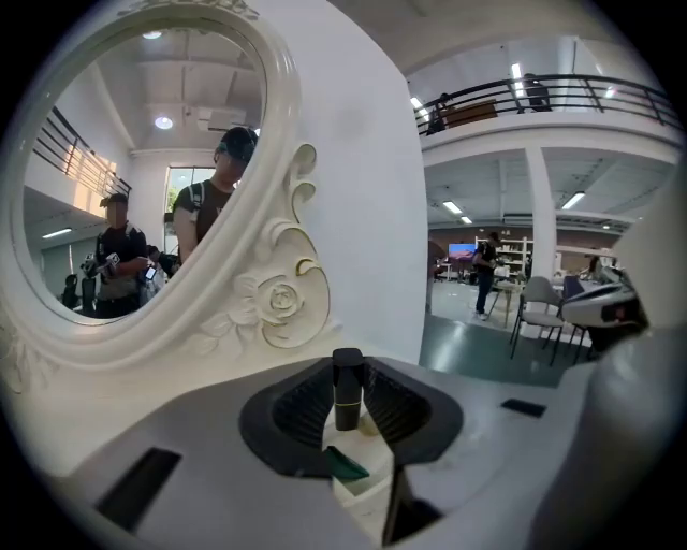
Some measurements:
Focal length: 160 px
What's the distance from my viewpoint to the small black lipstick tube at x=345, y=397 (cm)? 10.1
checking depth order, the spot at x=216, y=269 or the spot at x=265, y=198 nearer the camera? spot at x=216, y=269
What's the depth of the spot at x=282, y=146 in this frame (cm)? 17.7
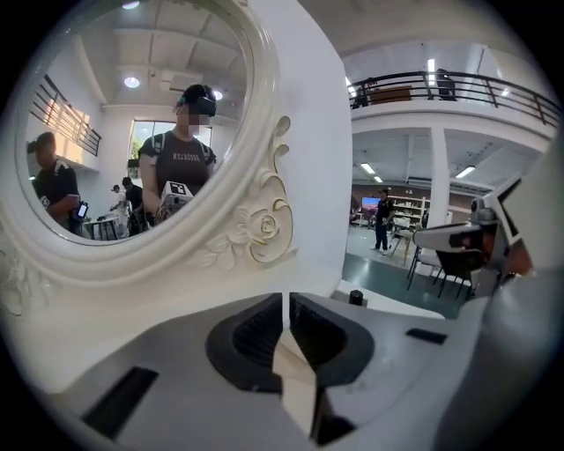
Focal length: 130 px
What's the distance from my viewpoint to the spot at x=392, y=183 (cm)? 379.3
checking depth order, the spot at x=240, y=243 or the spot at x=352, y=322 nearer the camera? spot at x=352, y=322
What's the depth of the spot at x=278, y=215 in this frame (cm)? 28.0
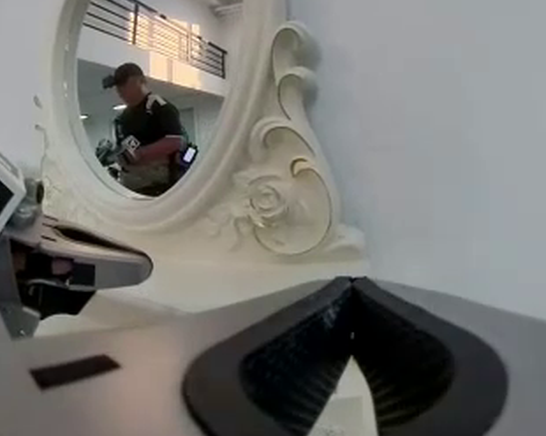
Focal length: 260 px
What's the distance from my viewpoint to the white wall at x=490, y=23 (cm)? 23.5
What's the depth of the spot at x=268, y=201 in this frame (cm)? 35.3
